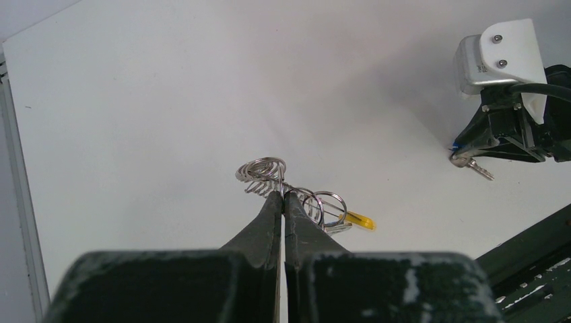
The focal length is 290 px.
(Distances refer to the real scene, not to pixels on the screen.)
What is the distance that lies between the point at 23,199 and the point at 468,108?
2.110 feet

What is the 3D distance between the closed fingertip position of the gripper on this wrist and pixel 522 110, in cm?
21.0

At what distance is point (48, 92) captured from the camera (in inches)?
19.08

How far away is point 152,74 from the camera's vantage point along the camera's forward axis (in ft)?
1.52

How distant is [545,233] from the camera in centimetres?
31.5

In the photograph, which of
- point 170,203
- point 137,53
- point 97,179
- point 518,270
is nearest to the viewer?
point 518,270

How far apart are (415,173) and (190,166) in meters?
0.29

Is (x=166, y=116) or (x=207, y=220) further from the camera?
(x=166, y=116)

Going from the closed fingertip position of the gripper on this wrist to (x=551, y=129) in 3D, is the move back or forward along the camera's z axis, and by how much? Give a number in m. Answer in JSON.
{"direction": "forward", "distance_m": 0.067}

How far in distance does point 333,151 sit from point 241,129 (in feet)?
0.43

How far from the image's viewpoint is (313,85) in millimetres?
413

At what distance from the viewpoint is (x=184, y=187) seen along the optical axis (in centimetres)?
39.3

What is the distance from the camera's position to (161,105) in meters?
0.44

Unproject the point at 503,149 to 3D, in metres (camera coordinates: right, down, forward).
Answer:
(0.220, -0.015, 0.293)

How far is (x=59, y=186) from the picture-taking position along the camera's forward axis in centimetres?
42.4

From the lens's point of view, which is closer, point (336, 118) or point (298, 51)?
point (336, 118)

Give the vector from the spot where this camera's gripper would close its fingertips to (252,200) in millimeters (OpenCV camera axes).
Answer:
(-43, 30, 223)

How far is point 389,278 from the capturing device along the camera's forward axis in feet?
0.10

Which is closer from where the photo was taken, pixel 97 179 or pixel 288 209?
pixel 288 209

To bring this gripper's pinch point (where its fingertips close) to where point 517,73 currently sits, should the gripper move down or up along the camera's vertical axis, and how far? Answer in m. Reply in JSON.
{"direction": "up", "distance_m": 0.077}

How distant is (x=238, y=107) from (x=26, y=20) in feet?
1.52

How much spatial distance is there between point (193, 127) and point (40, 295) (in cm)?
29.8

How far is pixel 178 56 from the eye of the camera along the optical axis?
468 mm

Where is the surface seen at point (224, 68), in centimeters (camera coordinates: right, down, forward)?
(-9.7, -14.6, 44.6)

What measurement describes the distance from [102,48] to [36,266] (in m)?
0.36

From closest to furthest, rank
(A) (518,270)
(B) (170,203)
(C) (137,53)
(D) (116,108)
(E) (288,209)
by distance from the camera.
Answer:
1. (E) (288,209)
2. (A) (518,270)
3. (B) (170,203)
4. (D) (116,108)
5. (C) (137,53)

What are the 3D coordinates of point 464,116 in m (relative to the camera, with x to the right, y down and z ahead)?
(0.224, -0.060, 0.365)
